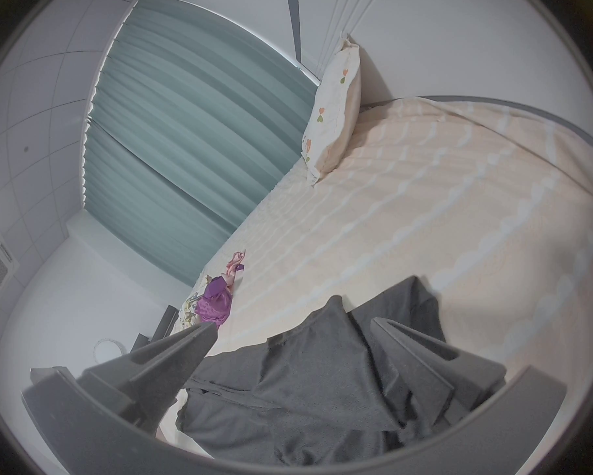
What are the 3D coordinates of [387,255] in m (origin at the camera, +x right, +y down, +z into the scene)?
(0.110, 0.021, 0.191)

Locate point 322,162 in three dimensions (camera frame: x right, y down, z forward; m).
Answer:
(0.076, -0.213, 0.458)

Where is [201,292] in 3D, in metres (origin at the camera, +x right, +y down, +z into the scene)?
(-0.338, 0.196, 0.534)

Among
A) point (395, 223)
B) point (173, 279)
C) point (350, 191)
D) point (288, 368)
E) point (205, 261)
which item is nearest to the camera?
point (288, 368)

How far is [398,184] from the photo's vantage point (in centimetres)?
24.1

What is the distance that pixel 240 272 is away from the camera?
59.0cm

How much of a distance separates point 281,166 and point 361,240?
4.518 ft

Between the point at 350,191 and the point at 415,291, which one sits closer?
the point at 415,291

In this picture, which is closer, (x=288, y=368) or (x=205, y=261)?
(x=288, y=368)

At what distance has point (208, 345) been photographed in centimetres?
7.7

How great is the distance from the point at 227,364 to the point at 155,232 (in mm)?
2324

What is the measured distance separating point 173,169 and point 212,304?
1641 mm

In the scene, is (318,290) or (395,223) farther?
(318,290)

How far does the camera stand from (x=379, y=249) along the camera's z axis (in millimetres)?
204

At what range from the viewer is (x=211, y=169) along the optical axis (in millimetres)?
1434

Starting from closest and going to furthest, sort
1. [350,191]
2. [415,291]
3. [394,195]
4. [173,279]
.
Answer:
[415,291]
[394,195]
[350,191]
[173,279]

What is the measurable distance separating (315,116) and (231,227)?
1.581 metres

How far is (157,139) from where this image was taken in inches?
47.18

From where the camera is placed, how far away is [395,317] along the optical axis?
0.125 metres

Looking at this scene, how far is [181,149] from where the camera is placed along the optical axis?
1.293 metres

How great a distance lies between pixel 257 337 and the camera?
28.2 centimetres

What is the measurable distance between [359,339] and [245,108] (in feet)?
5.248

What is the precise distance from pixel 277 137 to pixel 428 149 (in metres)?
1.340
